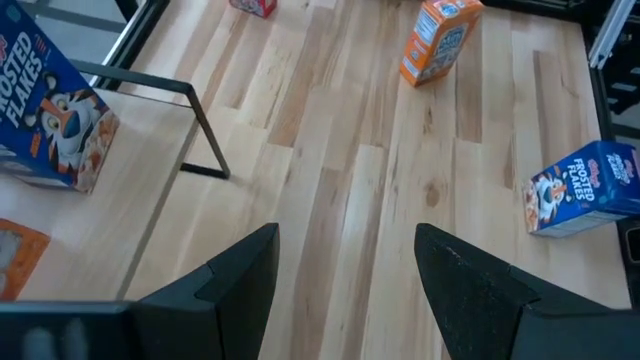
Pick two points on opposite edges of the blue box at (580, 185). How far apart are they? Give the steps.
Actual size ≈ 8.2 cm
Opposite edges: (571, 155), (592, 226)
Apparent size = √((592 − 571)² + (226 − 155)²) = 74 px
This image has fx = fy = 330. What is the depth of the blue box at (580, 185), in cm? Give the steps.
Distance = focal length × actual size / apparent size = 330 × 8.2 / 74 = 36.6 cm
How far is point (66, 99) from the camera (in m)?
0.221
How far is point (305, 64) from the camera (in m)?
0.514
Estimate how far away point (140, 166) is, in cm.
26.9
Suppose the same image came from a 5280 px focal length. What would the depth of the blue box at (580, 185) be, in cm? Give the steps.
Distance = focal length × actual size / apparent size = 5280 × 8.2 / 74 = 585.1 cm
